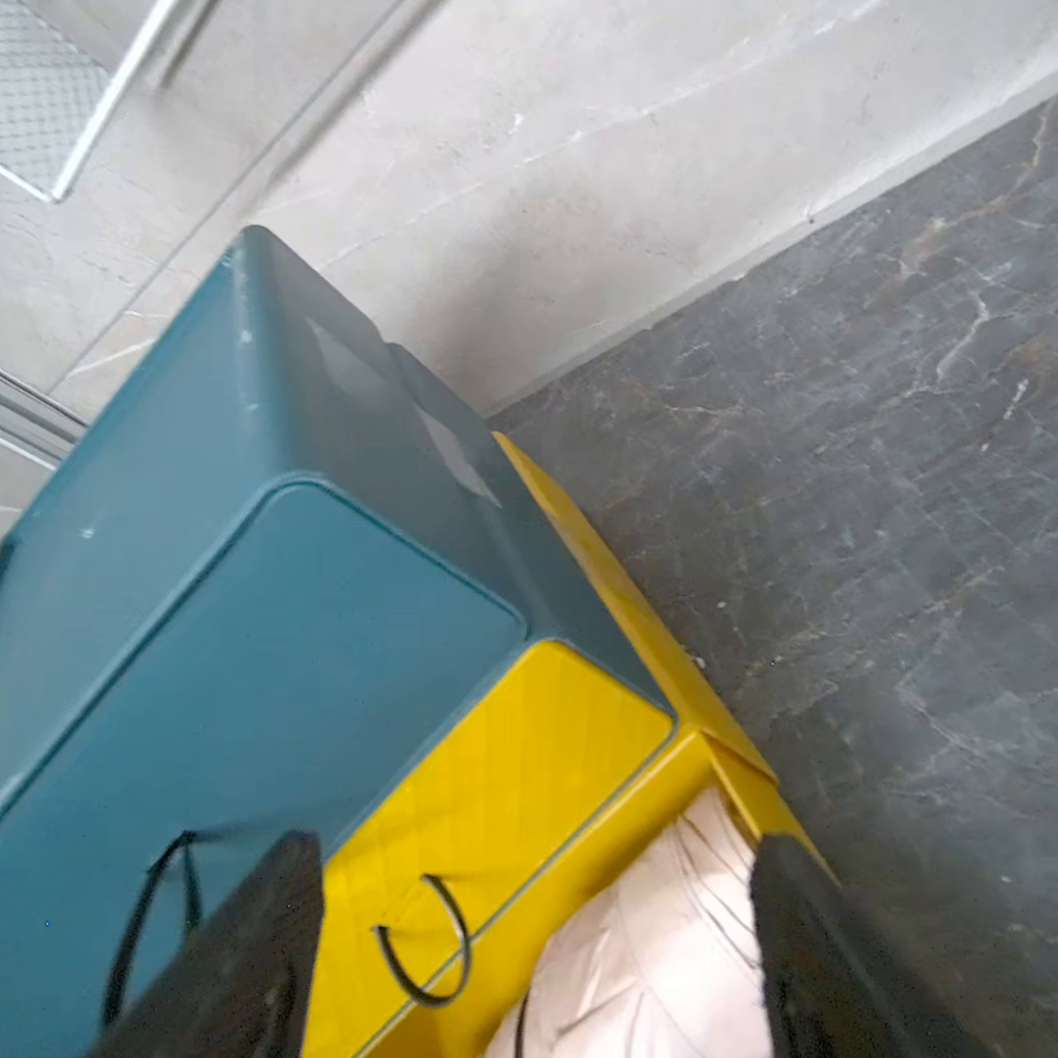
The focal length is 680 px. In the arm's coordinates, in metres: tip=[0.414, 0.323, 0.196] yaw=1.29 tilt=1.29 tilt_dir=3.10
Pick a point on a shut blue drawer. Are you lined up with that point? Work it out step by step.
Shut blue drawer: at (260, 705)
Spot straight below the gripper: (959, 1017)
Gap right in the image ~ -0.077 m
Gap up in the image ~ 0.038 m
Image right, in the arm's axes = (cos(yaw), sin(yaw)) = (cos(1.29), sin(1.29)) = (0.277, 0.961)
Image up, in the arm's axes = (-sin(yaw), cos(yaw)) = (-0.961, 0.277)
Move = gap right * image right + gap up * image up = -0.077 * (0.277, 0.961) + 0.038 * (-0.961, 0.277) = (-0.058, -0.063) m
Target = tip + move = (0.414, 0.323) + (-0.058, -0.063) = (0.356, 0.260) m
Distance to move = sqrt((-0.058)**2 + (-0.063)**2) = 0.086 m
Lined up (within 0.02 m)? 0.086 >= 0.02, so no
